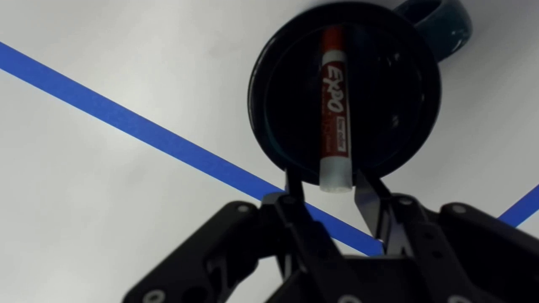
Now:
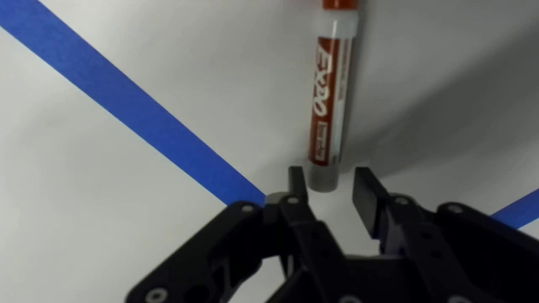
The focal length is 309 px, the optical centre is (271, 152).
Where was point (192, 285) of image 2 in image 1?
on the gripper
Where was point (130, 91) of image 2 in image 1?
[267, 186]
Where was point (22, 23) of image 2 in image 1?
[215, 169]
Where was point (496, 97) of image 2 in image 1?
[479, 144]
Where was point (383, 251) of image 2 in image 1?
on the gripper
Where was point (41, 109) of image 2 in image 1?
[224, 204]
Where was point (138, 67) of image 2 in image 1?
[271, 175]
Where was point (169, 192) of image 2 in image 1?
hidden
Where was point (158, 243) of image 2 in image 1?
hidden
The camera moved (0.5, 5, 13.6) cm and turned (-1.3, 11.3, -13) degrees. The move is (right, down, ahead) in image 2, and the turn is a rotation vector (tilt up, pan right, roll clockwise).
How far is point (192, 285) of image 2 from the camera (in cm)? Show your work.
Match in image 1: it moves with the camera, so can't triangulate
Estimated depth ≈ 8.3 cm
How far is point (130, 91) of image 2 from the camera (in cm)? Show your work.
Match in image 1: (267, 186)
Lens distortion: small
Without the rotation = (267, 186) rotated by (1.3, -11.3, 13) degrees = (199, 171)
Shift in y = 171 - 91 = 80 px
Pixels from centre = 171 - 152 = 19 px
Depth = (focal length × move down - pixels from centre × move ahead) / shift = (309 × 5 - 19 × 13.6) / 80 = (1545 - 258.4) / 80 = 1286.6 / 80 = 16.1 cm
